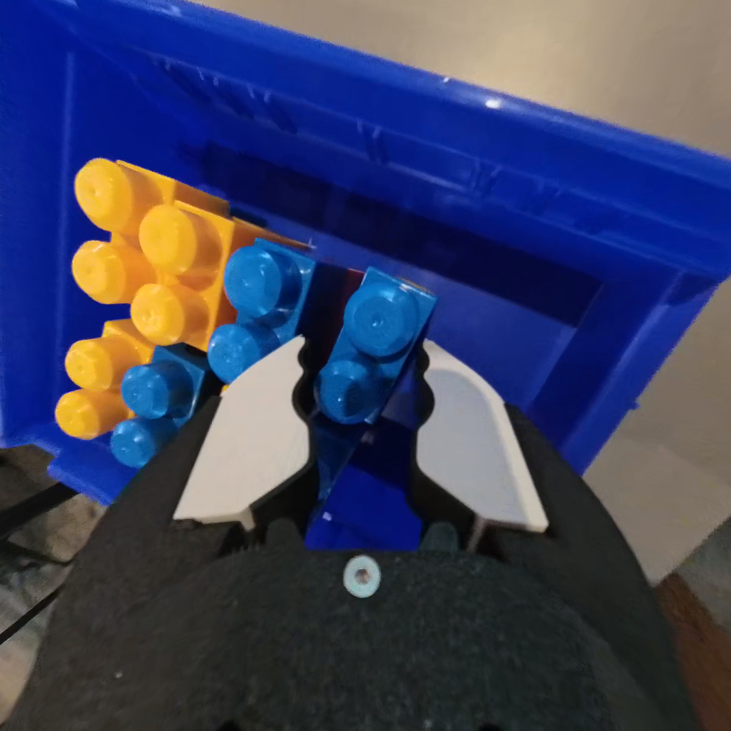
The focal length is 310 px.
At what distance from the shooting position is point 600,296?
17.1 cm

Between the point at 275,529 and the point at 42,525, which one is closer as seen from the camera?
the point at 275,529

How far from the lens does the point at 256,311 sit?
120 mm

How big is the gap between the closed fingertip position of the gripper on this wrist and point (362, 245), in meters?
0.086

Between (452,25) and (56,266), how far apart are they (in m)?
0.243

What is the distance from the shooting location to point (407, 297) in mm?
109

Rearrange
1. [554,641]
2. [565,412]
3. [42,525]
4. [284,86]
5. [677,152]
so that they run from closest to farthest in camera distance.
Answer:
1. [554,641]
2. [677,152]
3. [284,86]
4. [565,412]
5. [42,525]

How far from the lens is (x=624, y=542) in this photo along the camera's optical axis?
0.059m

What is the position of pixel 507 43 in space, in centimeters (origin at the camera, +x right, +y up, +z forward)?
(7.3, 16.7, 15.9)

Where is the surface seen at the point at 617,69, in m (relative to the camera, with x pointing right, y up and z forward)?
(0.125, 0.146, 0.152)

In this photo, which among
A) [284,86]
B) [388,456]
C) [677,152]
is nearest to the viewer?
[677,152]

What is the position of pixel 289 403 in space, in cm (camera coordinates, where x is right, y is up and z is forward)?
(-2.2, -1.1, 8.9)

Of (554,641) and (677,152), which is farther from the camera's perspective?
(677,152)

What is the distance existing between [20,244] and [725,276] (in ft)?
0.987

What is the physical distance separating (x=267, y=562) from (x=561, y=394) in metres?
0.175

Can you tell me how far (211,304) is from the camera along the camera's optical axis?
0.145m

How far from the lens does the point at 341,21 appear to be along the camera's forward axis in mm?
173

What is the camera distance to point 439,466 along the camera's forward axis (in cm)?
7.2

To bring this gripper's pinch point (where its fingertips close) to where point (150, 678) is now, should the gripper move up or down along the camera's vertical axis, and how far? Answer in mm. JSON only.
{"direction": "down", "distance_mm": 50}

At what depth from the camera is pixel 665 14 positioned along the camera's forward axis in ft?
0.470

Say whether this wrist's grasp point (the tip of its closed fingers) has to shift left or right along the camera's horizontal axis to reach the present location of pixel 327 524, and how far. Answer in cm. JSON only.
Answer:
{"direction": "left", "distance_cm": 2.2}

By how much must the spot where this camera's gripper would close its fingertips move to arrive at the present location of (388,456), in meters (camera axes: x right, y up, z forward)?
(0.018, -0.078, 0.086)

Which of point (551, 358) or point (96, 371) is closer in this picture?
point (96, 371)

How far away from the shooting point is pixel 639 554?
0.206 metres

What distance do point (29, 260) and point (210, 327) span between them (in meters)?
0.094

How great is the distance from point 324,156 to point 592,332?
0.554ft
